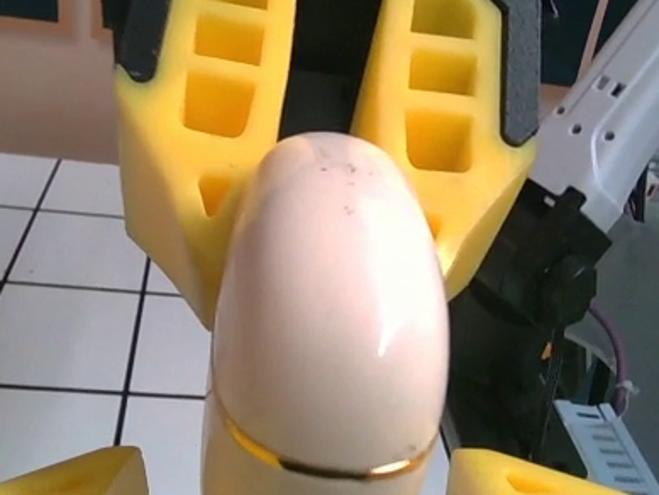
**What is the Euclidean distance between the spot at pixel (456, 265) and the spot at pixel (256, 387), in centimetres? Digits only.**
4.5

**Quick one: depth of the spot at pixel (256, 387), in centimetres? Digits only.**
6.4

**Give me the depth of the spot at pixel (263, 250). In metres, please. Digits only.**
0.067

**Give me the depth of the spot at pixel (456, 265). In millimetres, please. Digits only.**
100

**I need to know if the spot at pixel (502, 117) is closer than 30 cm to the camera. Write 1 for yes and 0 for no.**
1

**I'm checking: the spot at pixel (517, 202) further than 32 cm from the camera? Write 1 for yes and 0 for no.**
1

